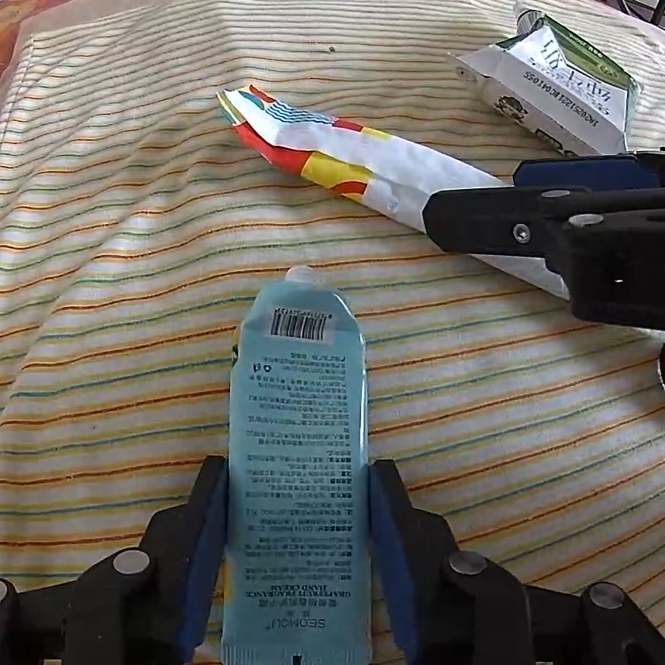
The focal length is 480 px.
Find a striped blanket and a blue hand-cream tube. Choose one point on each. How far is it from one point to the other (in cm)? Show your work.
Striped blanket: pixel (108, 296), depth ≈ 14.7 cm
Blue hand-cream tube: pixel (298, 451), depth ≈ 11.5 cm
Difference in the image plane ≈ 7.5 cm
Depth difference = 14.7 − 11.5 = 3.2 cm
Distance = √(difference in the image plane² + depth difference²) = √(7.5² + 3.2²) = 8.2 cm
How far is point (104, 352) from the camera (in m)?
0.14
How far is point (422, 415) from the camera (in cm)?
13.3
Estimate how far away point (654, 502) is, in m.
0.12
